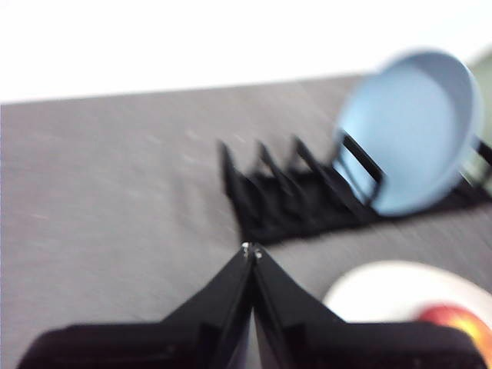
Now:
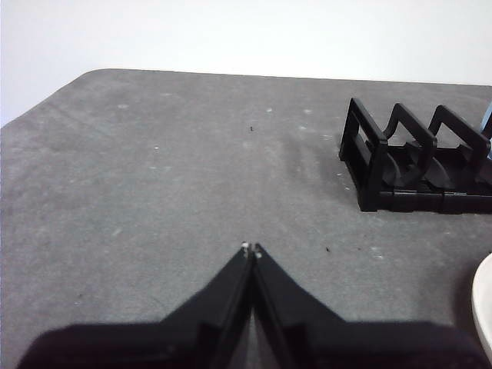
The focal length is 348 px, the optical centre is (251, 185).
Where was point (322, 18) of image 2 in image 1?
[194, 31]
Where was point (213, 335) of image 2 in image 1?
on the gripper
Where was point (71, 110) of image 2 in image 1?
out of view
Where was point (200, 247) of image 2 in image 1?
hidden
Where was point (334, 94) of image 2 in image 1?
[218, 107]
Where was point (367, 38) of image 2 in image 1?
[241, 45]
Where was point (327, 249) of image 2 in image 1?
hidden
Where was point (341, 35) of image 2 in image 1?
[216, 45]
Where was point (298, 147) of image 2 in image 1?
[185, 185]
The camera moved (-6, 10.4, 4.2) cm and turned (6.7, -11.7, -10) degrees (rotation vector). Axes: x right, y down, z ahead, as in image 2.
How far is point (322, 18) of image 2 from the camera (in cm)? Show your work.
Match in image 1: (194, 31)
Lens distortion: small
Corrected for the turn = (194, 31) rotated by (-6.7, 11.7, 10) degrees = (289, 77)
Shift in y = 77 - 18 = 59 px
Pixels from centre = 77 - 185 = -108 px
Depth = (focal length * move down - pixels from centre * move ahead) / shift = (348 * 10.4 - (-108) * 4.2) / 59 = (3619.2 - (-453.6)) / 59 = 4072.8 / 59 = 69.0 cm
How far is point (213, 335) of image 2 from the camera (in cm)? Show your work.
Match in image 1: it moves with the camera, so can't triangulate
Estimated depth: about 6.5 cm
